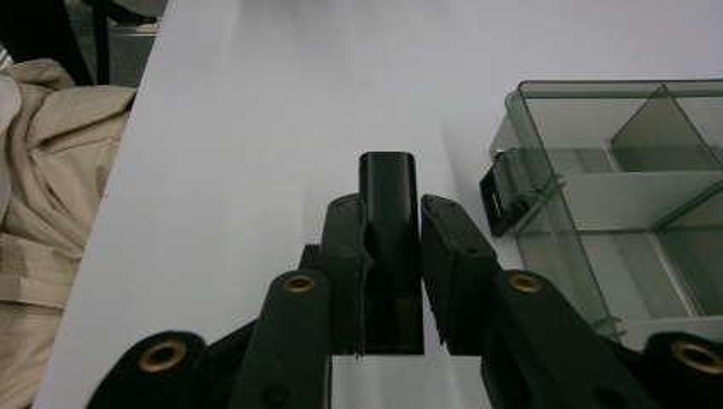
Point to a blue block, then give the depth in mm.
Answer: I can't tell, because I don't see any blue block.
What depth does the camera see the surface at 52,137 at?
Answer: 252 millimetres
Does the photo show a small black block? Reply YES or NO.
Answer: YES
